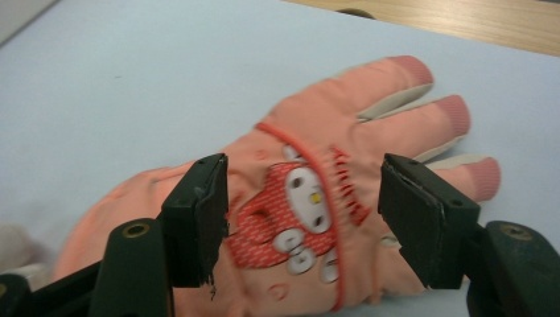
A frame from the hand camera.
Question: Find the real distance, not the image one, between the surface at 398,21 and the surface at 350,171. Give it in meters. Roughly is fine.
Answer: 0.21 m

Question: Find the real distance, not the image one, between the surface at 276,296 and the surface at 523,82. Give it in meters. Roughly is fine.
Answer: 0.21 m

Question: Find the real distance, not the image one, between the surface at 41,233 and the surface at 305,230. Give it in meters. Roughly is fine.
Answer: 0.16 m

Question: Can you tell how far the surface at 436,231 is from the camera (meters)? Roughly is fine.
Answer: 0.07 m

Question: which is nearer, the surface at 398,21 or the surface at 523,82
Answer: the surface at 523,82

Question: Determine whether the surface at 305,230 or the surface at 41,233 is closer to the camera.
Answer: the surface at 305,230

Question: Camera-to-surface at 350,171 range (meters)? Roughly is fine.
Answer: 0.12 m

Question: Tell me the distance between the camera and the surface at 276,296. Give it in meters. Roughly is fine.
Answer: 0.11 m

